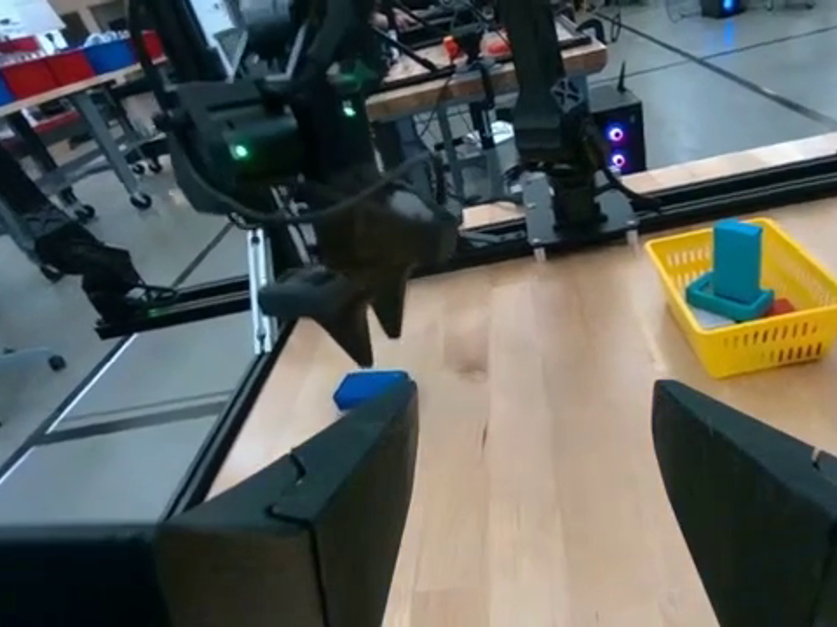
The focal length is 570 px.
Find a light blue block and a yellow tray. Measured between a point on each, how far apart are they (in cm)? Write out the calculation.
Light blue block: at (736, 272), depth ≈ 45.0 cm
Yellow tray: at (790, 338), depth ≈ 40.7 cm
Gap in the image plane ≈ 5.5 cm
Depth gap = 45.0 - 40.7 = 4.3 cm
Straight-line distance = √(gap in the image plane² + depth gap²) = √(5.5² + 4.3²) = 7.0 cm
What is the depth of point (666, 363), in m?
0.461
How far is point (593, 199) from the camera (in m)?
0.654
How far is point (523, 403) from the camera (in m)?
0.459
